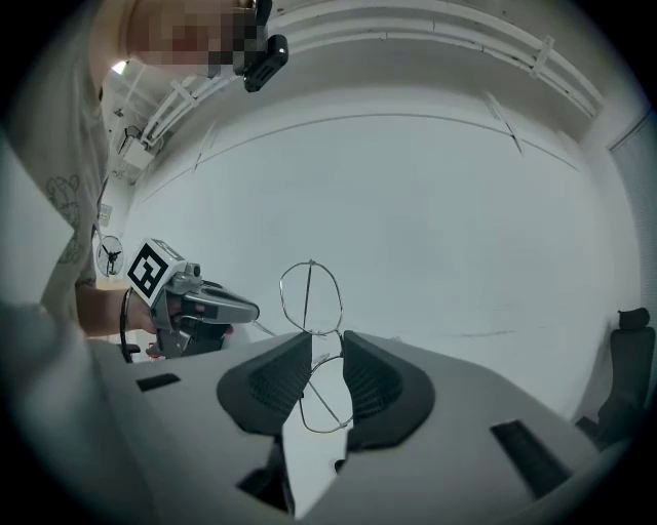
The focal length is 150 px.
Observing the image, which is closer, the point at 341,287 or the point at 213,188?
the point at 341,287

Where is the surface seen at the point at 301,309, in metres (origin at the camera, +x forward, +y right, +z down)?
(0.601, -0.114, 0.199)

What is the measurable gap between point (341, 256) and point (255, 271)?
0.406 metres

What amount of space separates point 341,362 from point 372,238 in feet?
1.614

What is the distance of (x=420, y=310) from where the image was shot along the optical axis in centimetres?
49.1

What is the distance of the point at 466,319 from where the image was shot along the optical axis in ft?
1.431

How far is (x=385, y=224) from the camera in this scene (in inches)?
22.27

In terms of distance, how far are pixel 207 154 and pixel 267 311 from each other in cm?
141.8

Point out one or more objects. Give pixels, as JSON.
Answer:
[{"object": "glasses", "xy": [311, 298]}]

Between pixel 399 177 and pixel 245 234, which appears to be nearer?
pixel 399 177

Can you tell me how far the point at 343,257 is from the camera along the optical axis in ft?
1.930

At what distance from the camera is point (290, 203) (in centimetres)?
68.3

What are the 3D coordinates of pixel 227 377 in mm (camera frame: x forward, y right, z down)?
(41, -36, 42)

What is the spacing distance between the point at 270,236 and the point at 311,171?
1.194ft

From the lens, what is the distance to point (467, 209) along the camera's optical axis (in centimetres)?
48.4

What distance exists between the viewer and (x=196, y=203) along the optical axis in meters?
0.907

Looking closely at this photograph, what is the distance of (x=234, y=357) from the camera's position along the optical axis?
0.056 m
